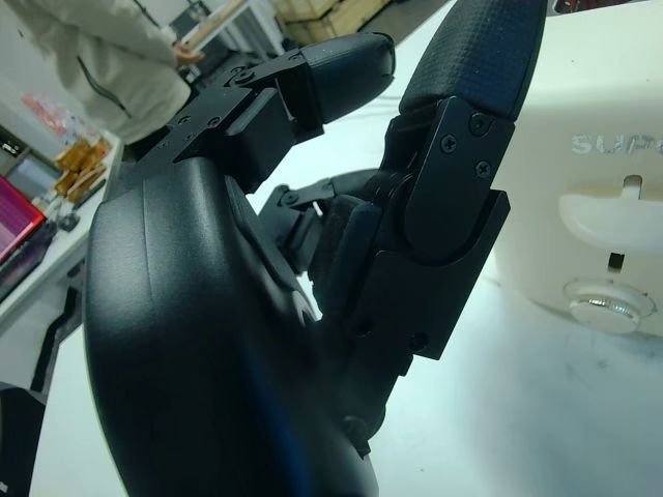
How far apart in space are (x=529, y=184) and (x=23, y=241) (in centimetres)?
185.6

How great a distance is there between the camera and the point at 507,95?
2.72 inches

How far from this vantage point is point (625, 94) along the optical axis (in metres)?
0.083

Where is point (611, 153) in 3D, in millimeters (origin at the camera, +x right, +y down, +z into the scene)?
(90, -27, 95)

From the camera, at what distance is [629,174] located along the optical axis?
9.6 cm

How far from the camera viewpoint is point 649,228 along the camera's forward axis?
9.3cm

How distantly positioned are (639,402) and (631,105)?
167 millimetres

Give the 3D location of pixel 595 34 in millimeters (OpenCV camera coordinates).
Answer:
(90, -68, 98)

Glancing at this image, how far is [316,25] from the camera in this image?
91.69 inches

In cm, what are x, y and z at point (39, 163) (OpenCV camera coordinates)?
(-270.4, -74.1, 289.1)

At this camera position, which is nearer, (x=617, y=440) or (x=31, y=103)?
(x=617, y=440)

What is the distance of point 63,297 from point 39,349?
2.400 feet

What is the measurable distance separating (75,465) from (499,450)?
0.486m

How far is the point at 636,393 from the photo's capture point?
160mm

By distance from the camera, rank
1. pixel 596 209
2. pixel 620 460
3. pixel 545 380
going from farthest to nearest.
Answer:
1. pixel 545 380
2. pixel 620 460
3. pixel 596 209

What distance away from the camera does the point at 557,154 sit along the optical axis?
10.6 centimetres

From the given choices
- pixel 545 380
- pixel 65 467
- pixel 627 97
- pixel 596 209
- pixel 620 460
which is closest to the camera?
pixel 627 97

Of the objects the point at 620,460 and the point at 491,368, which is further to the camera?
the point at 491,368

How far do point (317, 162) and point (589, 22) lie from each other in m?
0.383

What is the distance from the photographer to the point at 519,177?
12.6 centimetres

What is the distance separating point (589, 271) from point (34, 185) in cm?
379.2

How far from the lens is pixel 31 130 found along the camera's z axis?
289.0 centimetres

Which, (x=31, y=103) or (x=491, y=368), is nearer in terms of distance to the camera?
(x=491, y=368)
